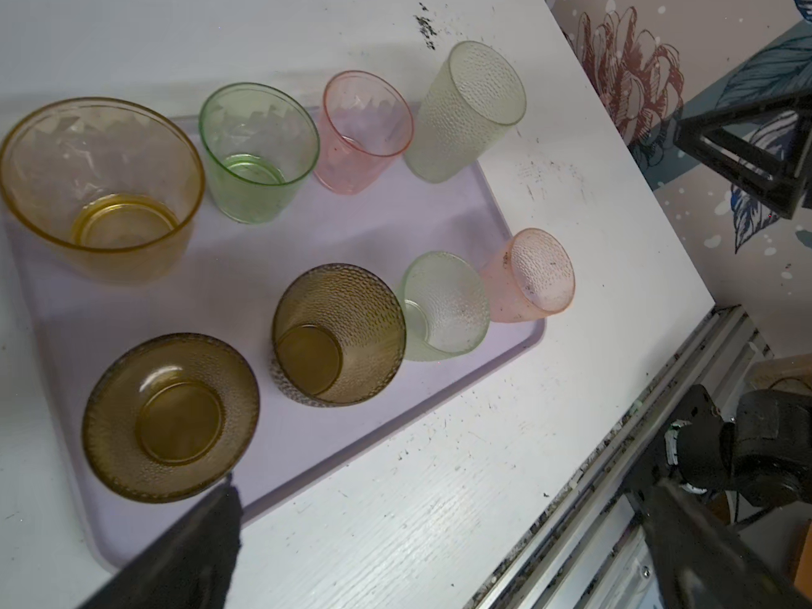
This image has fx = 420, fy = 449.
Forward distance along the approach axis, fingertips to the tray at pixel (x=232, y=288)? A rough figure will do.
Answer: About 21 cm.
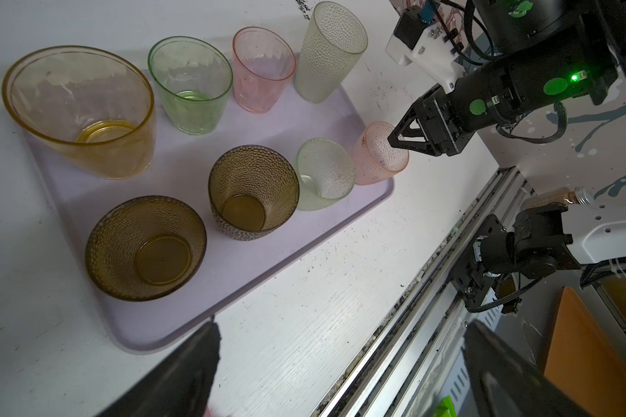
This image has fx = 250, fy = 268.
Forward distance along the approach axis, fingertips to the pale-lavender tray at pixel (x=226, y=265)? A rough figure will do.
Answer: About 15 cm.
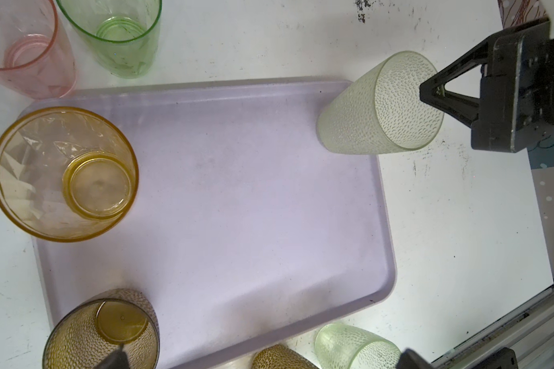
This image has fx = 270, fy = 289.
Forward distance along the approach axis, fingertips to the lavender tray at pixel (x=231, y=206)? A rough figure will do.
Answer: About 21 cm.
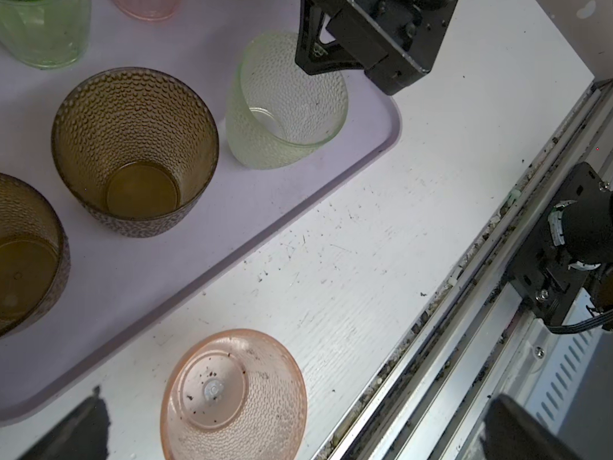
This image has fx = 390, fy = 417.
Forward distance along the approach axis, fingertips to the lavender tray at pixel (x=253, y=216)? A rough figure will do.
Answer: About 20 cm.
